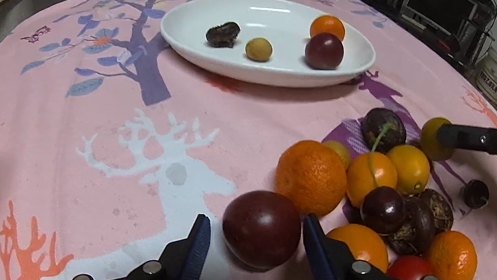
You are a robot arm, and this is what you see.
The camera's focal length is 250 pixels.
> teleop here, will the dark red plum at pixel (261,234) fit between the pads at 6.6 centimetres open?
yes
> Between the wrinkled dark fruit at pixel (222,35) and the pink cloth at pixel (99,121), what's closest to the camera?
pink cloth
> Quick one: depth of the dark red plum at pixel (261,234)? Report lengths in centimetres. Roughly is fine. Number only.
11
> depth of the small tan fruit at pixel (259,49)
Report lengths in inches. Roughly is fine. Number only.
9
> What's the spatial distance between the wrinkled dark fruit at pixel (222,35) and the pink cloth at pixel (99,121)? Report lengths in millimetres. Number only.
153
